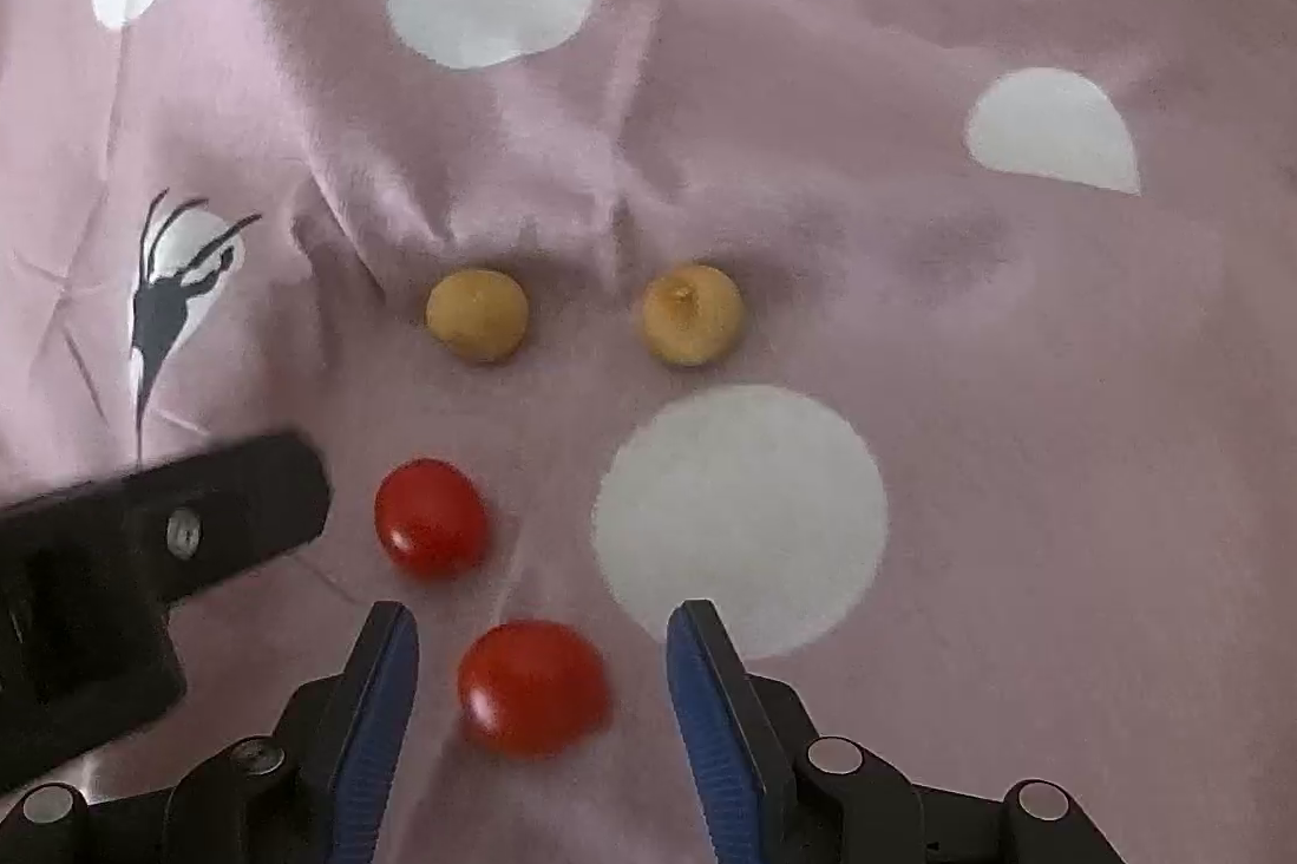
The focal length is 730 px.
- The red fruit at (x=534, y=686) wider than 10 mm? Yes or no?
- yes
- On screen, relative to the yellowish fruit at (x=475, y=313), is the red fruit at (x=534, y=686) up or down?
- down
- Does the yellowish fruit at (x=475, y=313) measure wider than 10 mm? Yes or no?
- yes
